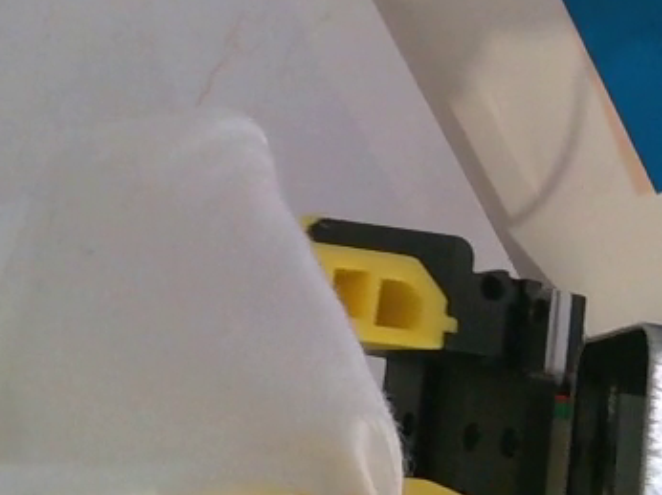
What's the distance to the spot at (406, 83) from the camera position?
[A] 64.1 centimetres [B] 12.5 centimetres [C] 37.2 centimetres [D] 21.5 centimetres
A

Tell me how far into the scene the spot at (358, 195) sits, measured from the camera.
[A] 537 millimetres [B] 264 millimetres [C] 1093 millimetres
A

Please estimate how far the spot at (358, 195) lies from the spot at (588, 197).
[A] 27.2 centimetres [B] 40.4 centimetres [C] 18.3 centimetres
A

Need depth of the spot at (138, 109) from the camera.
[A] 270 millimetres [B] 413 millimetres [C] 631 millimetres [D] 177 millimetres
B

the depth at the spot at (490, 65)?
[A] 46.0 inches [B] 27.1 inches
B

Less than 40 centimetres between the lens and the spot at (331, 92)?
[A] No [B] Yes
A

